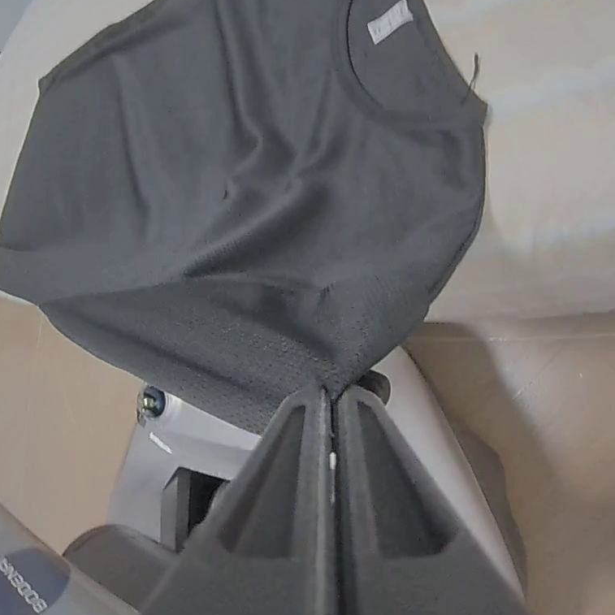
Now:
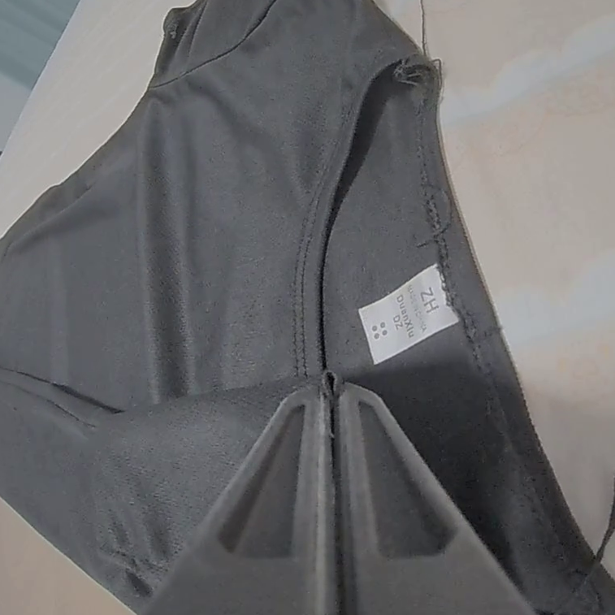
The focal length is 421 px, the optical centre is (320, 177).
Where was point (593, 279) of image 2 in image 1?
[471, 2]
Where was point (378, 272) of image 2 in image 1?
[377, 10]
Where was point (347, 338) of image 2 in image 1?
[360, 37]
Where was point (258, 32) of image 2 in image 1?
out of view
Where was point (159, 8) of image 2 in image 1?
out of view
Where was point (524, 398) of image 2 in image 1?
[440, 41]
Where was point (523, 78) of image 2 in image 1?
out of view
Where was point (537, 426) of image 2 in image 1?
[445, 50]
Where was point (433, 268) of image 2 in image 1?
[404, 3]
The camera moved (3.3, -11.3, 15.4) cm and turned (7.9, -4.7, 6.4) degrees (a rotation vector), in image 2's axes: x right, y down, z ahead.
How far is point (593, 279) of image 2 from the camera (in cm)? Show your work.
Same point in image 1: (471, 2)
Lens distortion: too large to triangulate
Estimated depth ≈ 9.6 cm
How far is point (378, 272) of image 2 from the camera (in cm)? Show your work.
Same point in image 1: (377, 10)
Lens distortion: too large to triangulate
Estimated depth ≈ 13.7 cm
